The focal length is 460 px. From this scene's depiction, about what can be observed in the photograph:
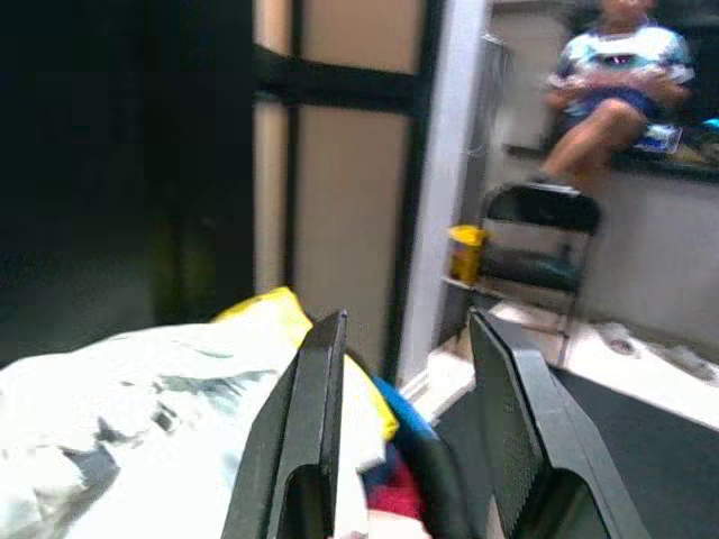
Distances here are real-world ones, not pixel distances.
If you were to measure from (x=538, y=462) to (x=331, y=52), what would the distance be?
36.54 inches

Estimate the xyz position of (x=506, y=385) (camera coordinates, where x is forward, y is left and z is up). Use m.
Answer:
(0.085, -0.027, -0.023)

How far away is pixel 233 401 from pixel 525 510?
26.4 centimetres

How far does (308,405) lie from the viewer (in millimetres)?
77

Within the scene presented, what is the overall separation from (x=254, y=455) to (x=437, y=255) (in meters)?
1.22

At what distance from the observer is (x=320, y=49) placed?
86.9 centimetres

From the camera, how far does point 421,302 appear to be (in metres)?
1.27

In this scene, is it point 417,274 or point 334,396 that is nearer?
point 334,396

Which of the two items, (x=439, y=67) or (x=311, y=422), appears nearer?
(x=311, y=422)

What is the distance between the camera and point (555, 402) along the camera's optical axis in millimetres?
77

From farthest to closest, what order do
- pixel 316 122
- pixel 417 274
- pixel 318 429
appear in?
pixel 417 274, pixel 316 122, pixel 318 429

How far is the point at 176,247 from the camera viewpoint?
41.3 cm

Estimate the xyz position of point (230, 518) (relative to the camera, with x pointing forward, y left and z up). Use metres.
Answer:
(0.066, 0.019, -0.038)

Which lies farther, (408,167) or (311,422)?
(408,167)

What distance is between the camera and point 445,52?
3.460ft

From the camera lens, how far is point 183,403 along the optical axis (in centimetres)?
29.2

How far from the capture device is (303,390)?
0.08 meters

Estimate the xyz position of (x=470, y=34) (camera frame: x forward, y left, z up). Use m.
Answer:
(1.118, -0.272, 0.558)

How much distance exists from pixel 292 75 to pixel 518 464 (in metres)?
0.89

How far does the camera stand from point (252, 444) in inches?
2.89

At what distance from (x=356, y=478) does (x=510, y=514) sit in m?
0.23

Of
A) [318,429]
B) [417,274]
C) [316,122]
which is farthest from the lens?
[417,274]
